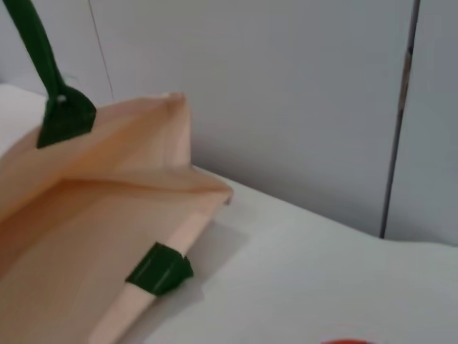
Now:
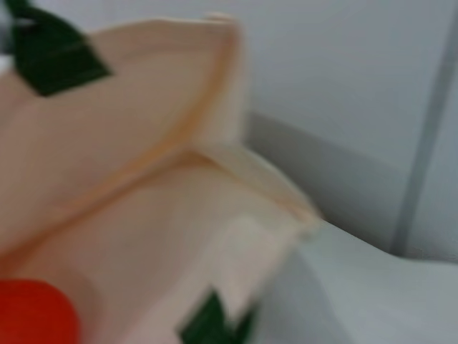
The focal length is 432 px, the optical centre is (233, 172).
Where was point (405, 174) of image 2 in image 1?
[382, 156]
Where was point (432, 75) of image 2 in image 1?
[401, 60]
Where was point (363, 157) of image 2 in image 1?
[343, 145]
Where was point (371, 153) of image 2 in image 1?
[350, 139]
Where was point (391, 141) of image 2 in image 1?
[368, 126]
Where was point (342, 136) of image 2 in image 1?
[324, 127]
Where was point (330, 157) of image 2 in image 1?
[313, 149]
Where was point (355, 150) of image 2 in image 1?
[336, 139]
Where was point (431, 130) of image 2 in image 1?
[403, 111]
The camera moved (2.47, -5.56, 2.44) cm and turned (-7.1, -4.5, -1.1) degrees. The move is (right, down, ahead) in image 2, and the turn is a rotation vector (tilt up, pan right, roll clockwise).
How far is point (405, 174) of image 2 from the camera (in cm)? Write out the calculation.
In image 1: (382, 156)
Lens distortion: small
With the camera's turn undone = (382, 156) rotated by (7.1, 4.5, 1.1) degrees = (424, 104)
Parallax in y = 104 - 174 = -70 px
Pixels from centre = 104 - 172 = -68 px
Depth = (focal length · move down - pixels from centre · move ahead) / parallax = (432 · (-5.56) - (-68) · 2.44) / (-70) = (-2401.92 - (-165.92)) / (-70) = -2236 / (-70) = 31.9 cm
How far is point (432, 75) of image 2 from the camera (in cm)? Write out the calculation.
In image 1: (401, 60)
Lens distortion: small
With the camera's turn undone = (401, 60) rotated by (7.1, 4.5, 1.1) degrees = (452, -1)
Parallax in y = -1 - 75 = -76 px
Pixels from centre = -1 - 172 = -173 px
Depth = (focal length · move down - pixels from centre · move ahead) / parallax = (432 · (-5.56) - (-173) · 2.44) / (-76) = (-2401.92 - (-422.12)) / (-76) = -1979.8 / (-76) = 26.1 cm
